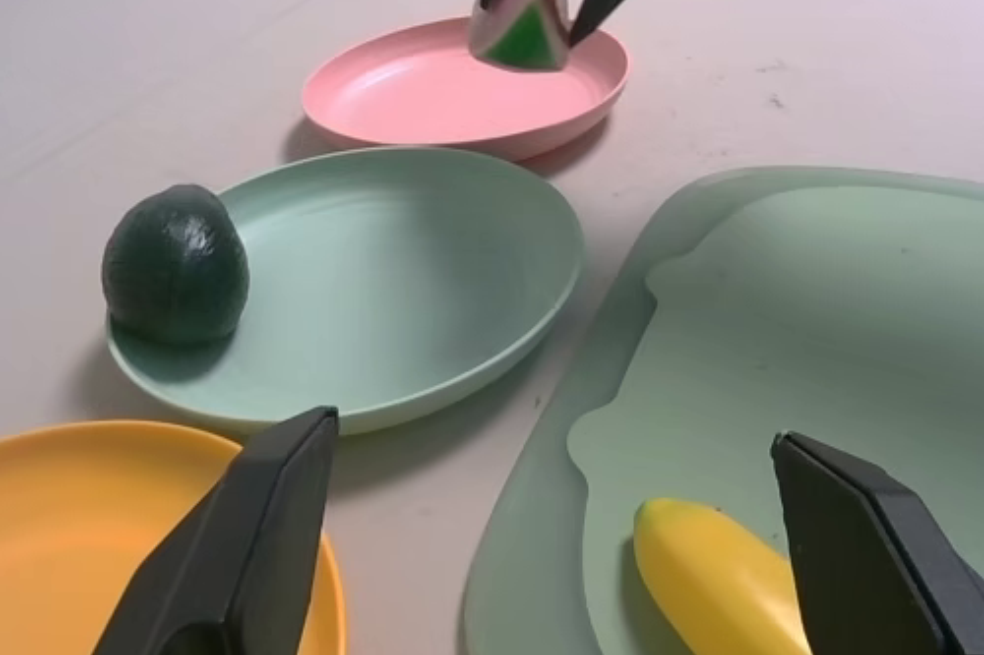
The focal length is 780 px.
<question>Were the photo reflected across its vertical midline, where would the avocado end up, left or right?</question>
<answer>right</answer>
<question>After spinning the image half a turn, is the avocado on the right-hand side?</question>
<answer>yes</answer>
